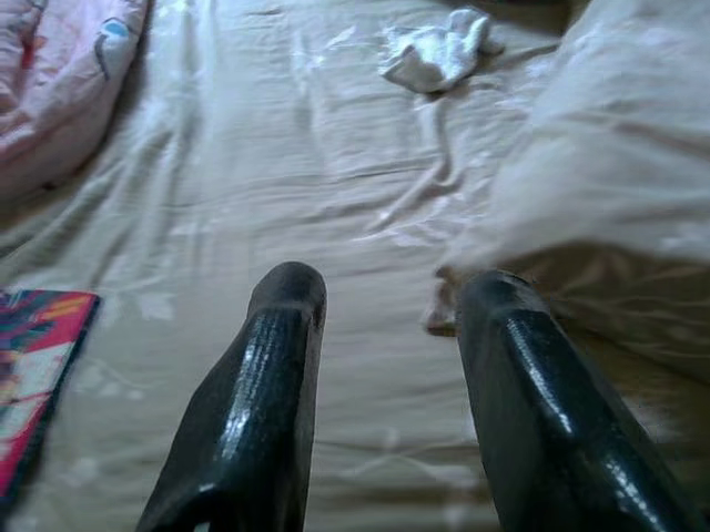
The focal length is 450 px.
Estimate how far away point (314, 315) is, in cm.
8.1
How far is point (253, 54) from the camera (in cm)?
69.8
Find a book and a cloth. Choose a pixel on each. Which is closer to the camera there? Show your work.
Book: pixel (46, 324), depth ≈ 40.6 cm
Cloth: pixel (429, 58), depth ≈ 63.5 cm
Compare the depths: 40.6 < 63.5
Answer: book
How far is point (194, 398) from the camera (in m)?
0.064
